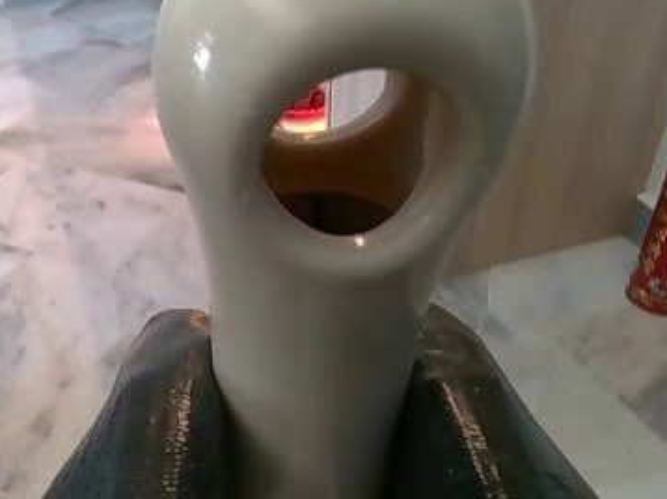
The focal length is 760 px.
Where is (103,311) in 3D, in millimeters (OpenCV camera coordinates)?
(-387, 104, 1225)

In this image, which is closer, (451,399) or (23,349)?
(451,399)

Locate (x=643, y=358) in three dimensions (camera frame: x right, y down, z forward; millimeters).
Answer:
(467, 167, 1193)

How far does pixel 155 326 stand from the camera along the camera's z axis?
0.276 feet

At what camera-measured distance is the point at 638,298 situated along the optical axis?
1289 mm

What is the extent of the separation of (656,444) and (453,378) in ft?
3.601

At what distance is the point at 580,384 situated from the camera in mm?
1141

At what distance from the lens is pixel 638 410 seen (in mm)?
1106

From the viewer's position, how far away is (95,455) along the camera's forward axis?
0.064 m

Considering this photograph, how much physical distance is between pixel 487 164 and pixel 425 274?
1.0 centimetres

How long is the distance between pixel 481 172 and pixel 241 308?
0.90 inches

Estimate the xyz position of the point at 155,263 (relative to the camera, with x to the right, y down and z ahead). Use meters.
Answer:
(-0.323, 0.025, 1.339)

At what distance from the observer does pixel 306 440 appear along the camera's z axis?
0.072 metres

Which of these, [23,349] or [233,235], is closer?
[233,235]

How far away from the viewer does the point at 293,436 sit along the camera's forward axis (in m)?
0.072

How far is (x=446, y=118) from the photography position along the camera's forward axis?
0.063 m

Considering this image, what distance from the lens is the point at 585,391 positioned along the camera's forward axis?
1.131 meters

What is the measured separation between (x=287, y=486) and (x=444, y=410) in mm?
18

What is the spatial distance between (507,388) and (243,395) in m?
0.027
